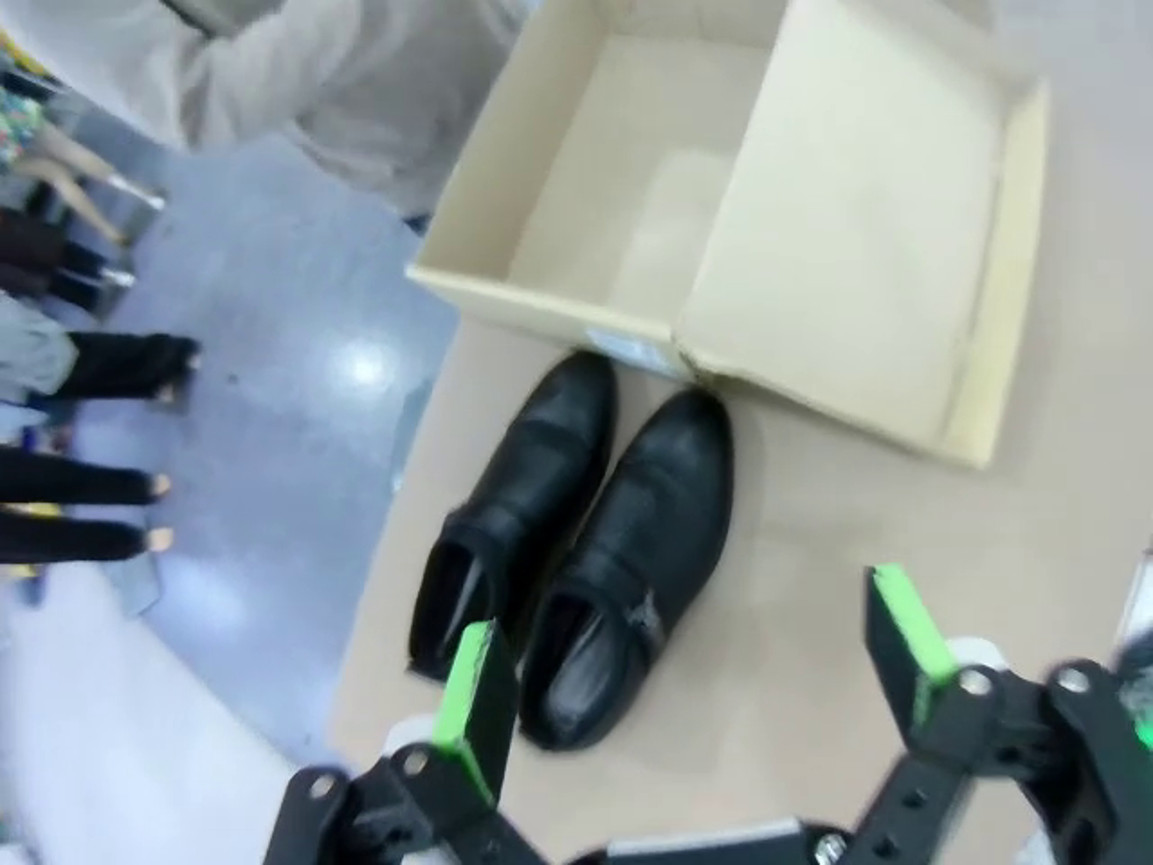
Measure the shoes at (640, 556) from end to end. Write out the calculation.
Real size ≈ 25.9 cm
Endpoints: (531, 740), (727, 412)
Size in the image = √((727 − 531)² + (740 − 412)²) = 382 px
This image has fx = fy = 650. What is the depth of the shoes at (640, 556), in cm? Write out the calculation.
Depth = focal length × real size / size in the image = 650 × 25.9 / 382 = 44.1 cm
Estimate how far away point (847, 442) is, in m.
0.435
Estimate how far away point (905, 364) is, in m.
0.396
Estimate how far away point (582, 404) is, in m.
0.475
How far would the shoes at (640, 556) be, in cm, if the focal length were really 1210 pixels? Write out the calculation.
Depth = focal length × real size / size in the image = 1210 × 25.9 / 382 = 82.0 cm
